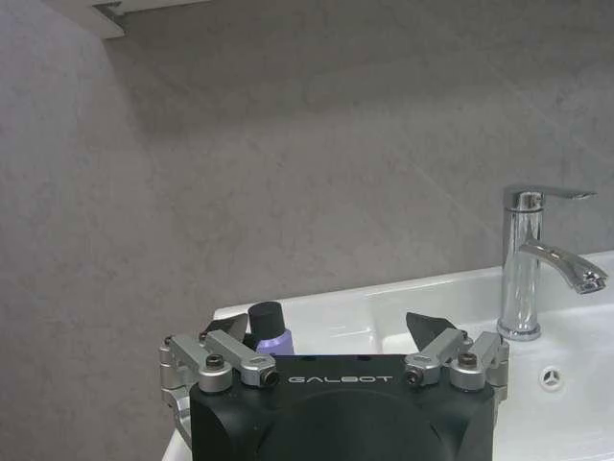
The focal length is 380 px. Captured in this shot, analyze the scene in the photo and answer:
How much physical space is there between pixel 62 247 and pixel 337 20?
0.470 m

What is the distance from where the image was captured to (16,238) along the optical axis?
0.510 metres

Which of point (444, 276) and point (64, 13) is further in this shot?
point (444, 276)

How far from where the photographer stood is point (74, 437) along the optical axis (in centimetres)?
57.9

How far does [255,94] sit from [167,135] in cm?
12.6

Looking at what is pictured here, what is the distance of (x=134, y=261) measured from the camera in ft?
1.713

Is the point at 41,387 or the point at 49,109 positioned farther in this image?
the point at 41,387

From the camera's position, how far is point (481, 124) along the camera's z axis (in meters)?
0.496

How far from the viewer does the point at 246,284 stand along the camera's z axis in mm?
534

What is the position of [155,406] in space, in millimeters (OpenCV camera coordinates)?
(-232, 260, 574)

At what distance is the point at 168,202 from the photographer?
1.659ft

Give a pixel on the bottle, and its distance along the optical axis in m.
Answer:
[271, 328], 0.357 m

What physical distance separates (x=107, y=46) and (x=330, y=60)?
27.6 centimetres

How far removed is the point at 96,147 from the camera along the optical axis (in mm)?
488

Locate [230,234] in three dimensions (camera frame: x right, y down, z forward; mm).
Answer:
(-105, -2, 518)

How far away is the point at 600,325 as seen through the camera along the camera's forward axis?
0.482 m

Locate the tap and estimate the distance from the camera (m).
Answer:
(526, 264), 0.447 m

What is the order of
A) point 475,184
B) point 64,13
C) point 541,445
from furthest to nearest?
point 475,184 > point 541,445 > point 64,13

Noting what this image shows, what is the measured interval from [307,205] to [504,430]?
359 millimetres
